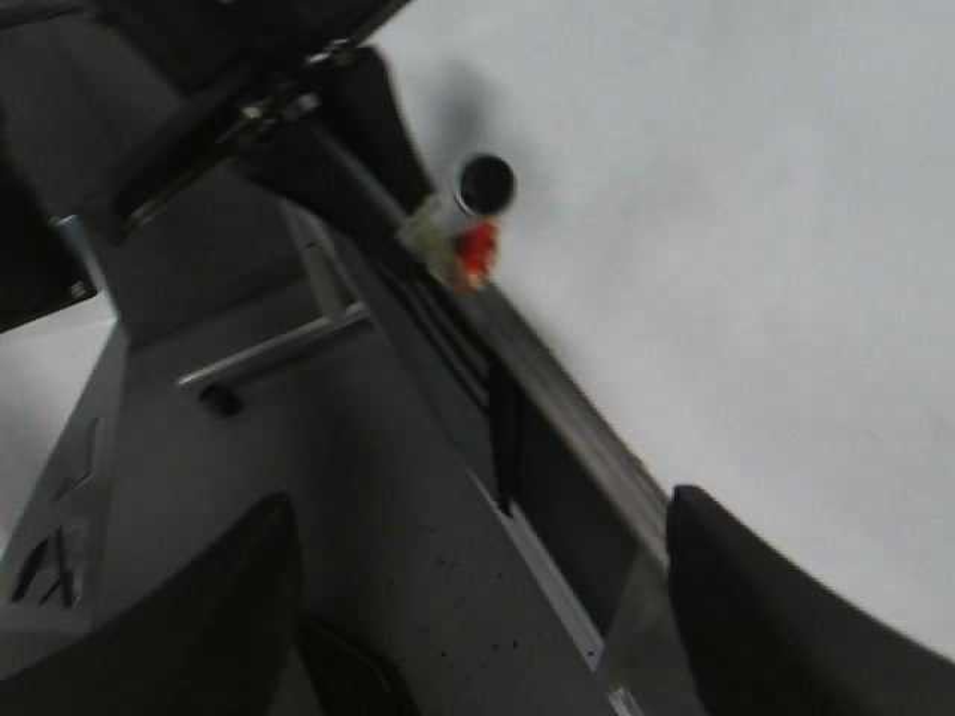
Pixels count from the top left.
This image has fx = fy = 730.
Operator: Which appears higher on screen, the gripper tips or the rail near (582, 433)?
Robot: the rail near (582, 433)
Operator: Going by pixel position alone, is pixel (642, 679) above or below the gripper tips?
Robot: below
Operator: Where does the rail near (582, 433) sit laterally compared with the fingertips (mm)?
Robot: 39 mm to the right
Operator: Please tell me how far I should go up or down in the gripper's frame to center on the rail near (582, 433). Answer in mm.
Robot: 59 mm down
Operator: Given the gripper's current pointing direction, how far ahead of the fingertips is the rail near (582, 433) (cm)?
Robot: 14.9 cm
